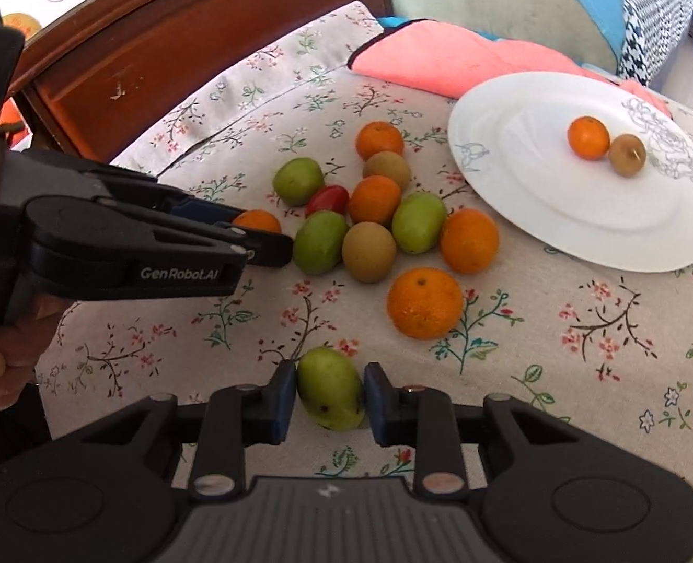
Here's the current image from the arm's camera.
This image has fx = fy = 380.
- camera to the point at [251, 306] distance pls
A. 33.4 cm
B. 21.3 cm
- B. 21.3 cm
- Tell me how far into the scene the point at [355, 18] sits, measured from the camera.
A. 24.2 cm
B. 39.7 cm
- B. 39.7 cm
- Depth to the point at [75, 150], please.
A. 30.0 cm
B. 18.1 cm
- A. 30.0 cm
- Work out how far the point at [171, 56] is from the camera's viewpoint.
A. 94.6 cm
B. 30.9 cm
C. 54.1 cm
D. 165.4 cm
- B. 30.9 cm
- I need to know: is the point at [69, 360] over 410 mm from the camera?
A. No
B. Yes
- A. No
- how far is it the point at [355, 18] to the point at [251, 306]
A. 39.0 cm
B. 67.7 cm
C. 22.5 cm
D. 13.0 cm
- A. 39.0 cm
